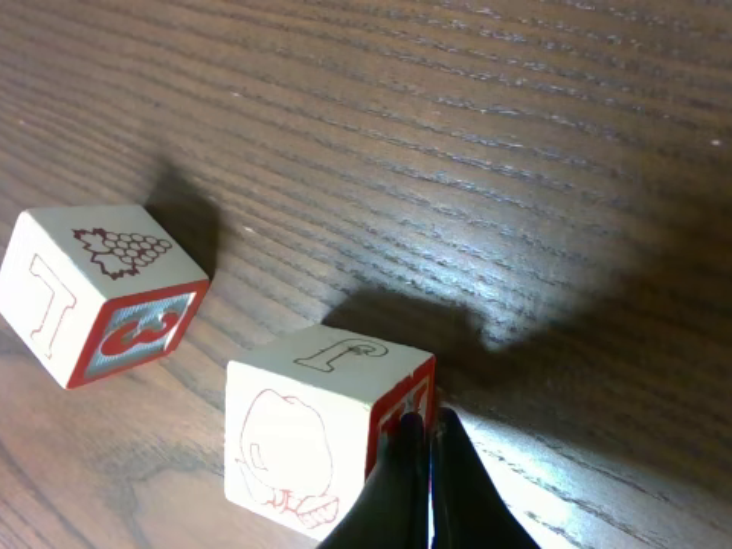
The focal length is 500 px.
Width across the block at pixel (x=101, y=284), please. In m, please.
0.045 m
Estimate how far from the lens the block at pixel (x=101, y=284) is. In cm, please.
10.4 cm
